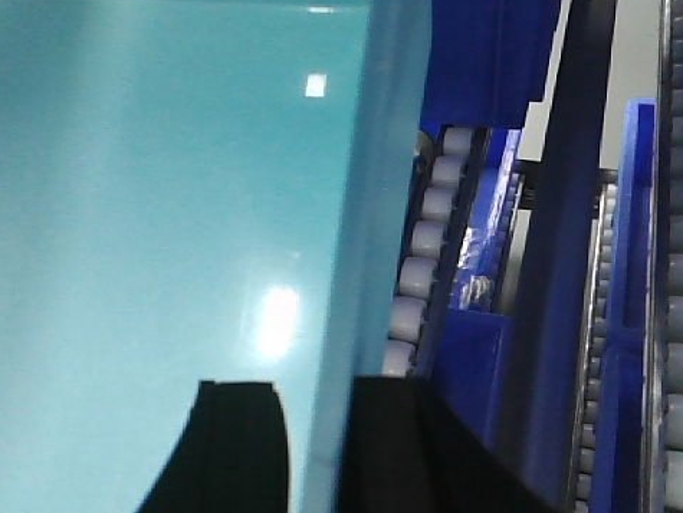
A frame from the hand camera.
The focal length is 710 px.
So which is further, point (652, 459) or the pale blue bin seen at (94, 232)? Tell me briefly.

Looks like point (652, 459).

